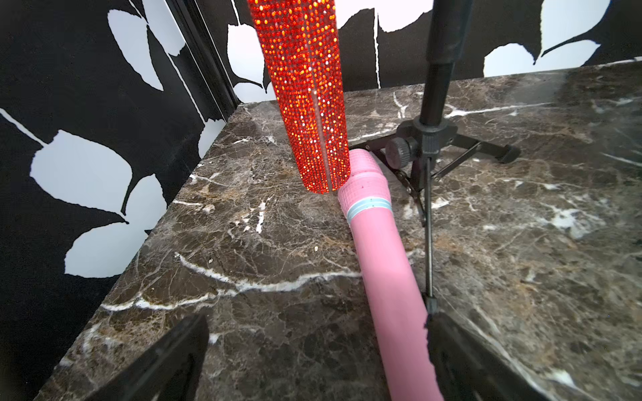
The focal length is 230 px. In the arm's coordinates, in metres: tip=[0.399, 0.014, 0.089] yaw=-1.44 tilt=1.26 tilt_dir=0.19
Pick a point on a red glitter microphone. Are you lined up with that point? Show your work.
Red glitter microphone: pixel (295, 25)
Where the gripper would land, going straight down: (335, 361)
Error right in the image: about 0.006 m, after correcting for the viewing angle (in raw pixels, the point is left of the landing spot)
Error up in the image: about 0.080 m
Image right, in the arm's axes = (cos(yaw), sin(yaw)) = (cos(-1.44), sin(-1.44)) = (0.130, -0.991)
Image up, in the arm's axes = (-sin(yaw), cos(yaw)) = (0.991, 0.130)
Move = error right * image right + error up * image up = 0.006 * (0.130, -0.991) + 0.080 * (0.991, 0.130) = (0.080, 0.004) m
Target = tip + move = (0.399, 0.014) + (0.080, 0.004) = (0.479, 0.018) m
Length of the move = sqrt(0.080^2 + 0.004^2) = 0.080 m
Lined up (within 0.02 m)? 0.080 >= 0.02, so no
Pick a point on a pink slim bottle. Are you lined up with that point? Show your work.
Pink slim bottle: pixel (398, 309)
Where the gripper would land, going straight down: (335, 361)
Error right in the image: about 0.042 m
Error up in the image: about 0.017 m
Image right, in the arm's axes = (cos(yaw), sin(yaw)) = (cos(-1.44), sin(-1.44)) = (0.130, -0.991)
Image up, in the arm's axes = (-sin(yaw), cos(yaw)) = (0.991, 0.130)
Move = error right * image right + error up * image up = 0.042 * (0.130, -0.991) + 0.017 * (0.991, 0.130) = (0.022, -0.039) m
Target = tip + move = (0.399, 0.014) + (0.022, -0.039) = (0.421, -0.025) m
Length of the move = sqrt(0.022^2 + (-0.039)^2) = 0.045 m
Lined up (within 0.02 m)? 0.045 >= 0.02, so no
